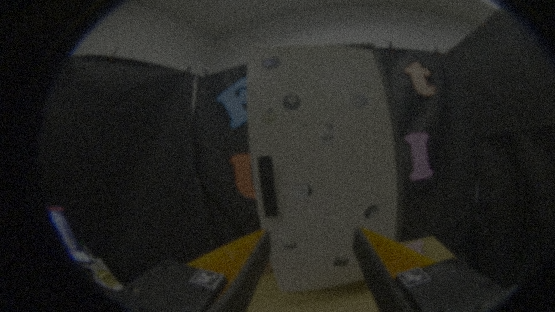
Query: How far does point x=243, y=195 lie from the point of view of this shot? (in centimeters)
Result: Around 111.3 centimetres
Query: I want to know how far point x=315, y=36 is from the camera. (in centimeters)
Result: Around 129.3 centimetres
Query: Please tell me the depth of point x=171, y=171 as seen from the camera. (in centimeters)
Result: Around 98.8 centimetres
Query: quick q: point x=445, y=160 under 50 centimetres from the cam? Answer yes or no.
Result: No
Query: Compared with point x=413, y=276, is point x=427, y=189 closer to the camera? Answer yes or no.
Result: No
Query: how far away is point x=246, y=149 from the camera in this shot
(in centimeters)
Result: Around 112.7 centimetres
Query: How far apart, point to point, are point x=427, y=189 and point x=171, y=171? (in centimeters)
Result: Around 151.0 centimetres
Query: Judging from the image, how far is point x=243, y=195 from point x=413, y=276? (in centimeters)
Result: Around 111.7 centimetres
